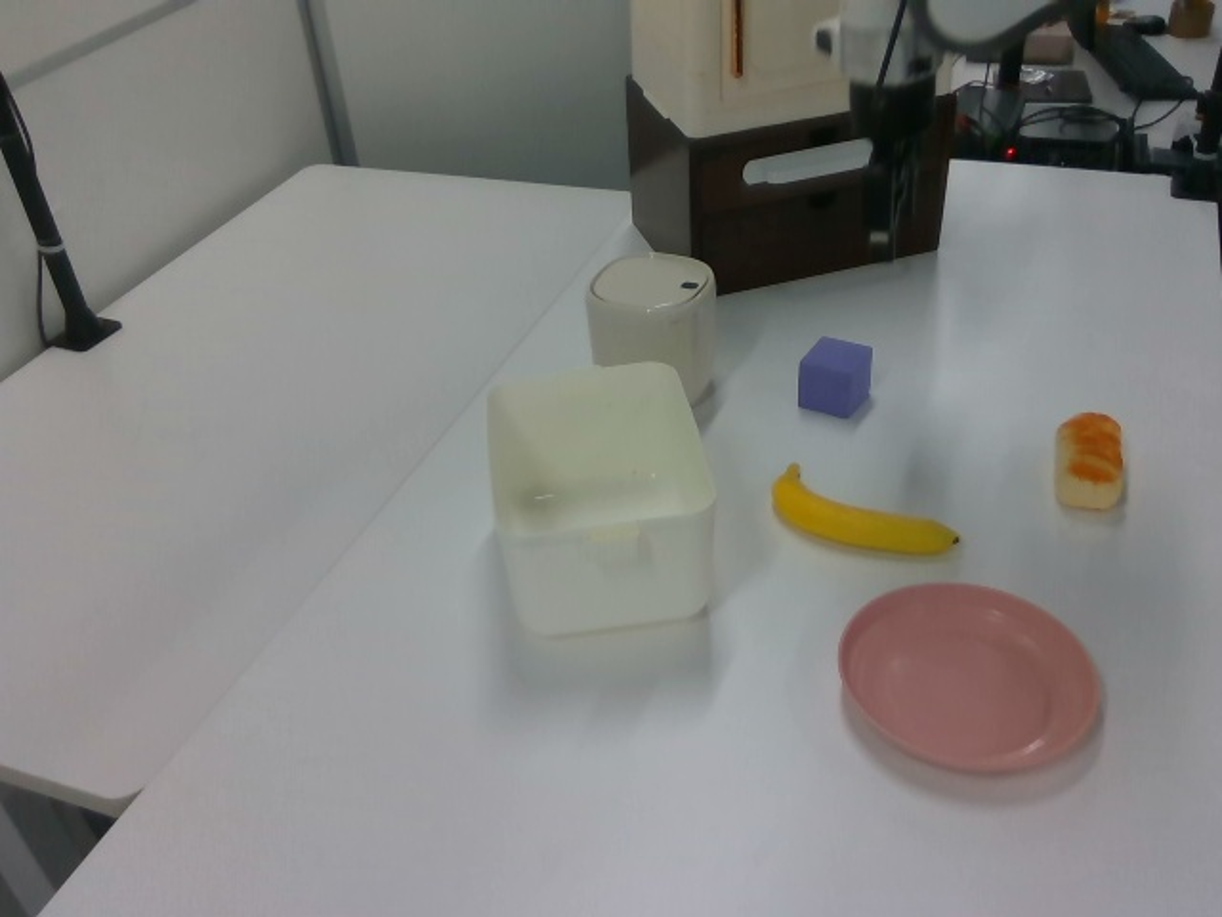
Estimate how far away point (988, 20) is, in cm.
84.6
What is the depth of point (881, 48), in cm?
97.7
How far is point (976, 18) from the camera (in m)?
0.846
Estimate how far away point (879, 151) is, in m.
1.044
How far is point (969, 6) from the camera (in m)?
0.843
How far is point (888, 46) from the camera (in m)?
0.974
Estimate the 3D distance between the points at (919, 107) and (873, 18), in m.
0.094
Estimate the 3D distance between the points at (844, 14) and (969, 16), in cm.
16.6
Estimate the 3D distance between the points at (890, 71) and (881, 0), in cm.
5.9
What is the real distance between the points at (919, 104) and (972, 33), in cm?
16.0
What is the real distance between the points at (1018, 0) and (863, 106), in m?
0.206
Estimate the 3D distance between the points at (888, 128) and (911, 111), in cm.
2.4
